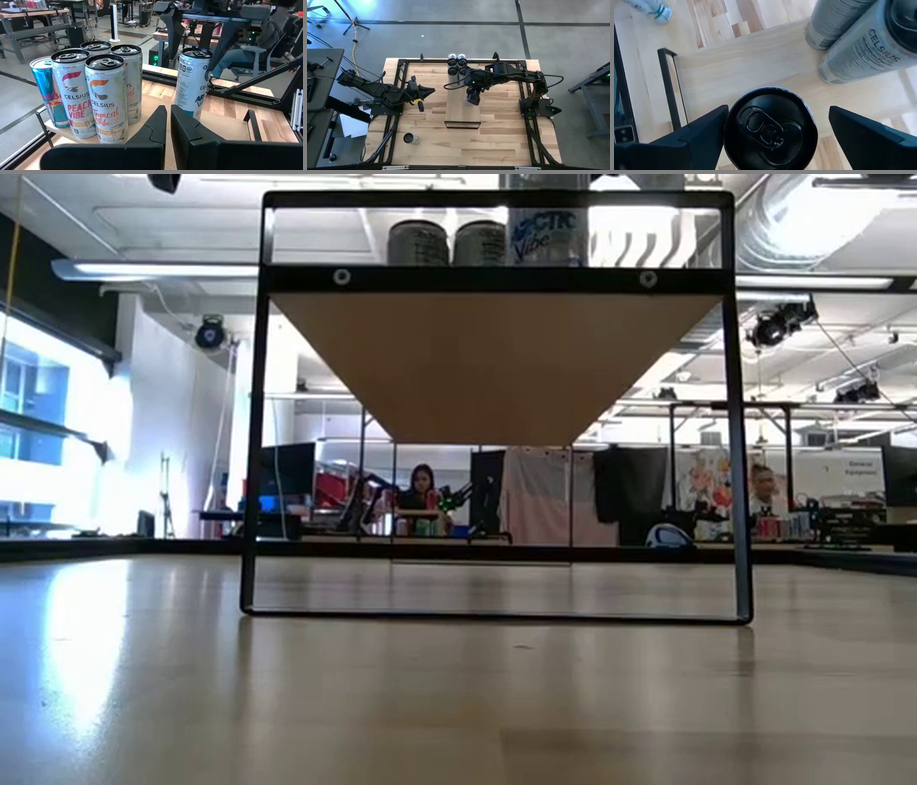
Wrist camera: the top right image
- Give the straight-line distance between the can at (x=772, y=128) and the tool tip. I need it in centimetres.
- 2.5 centimetres
